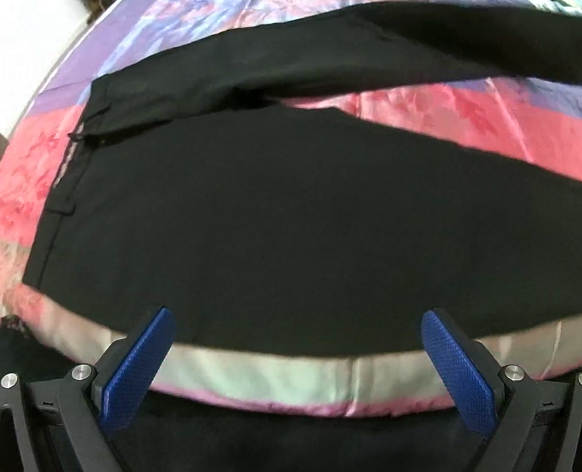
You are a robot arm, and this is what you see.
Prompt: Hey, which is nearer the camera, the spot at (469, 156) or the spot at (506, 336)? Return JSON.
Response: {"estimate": "spot at (506, 336)"}

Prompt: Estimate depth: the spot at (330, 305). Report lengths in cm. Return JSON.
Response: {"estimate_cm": 20.3}

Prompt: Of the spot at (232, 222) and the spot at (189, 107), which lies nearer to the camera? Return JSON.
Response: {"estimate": "spot at (232, 222)"}

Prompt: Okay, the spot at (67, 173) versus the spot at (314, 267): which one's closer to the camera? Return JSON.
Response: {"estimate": "spot at (314, 267)"}

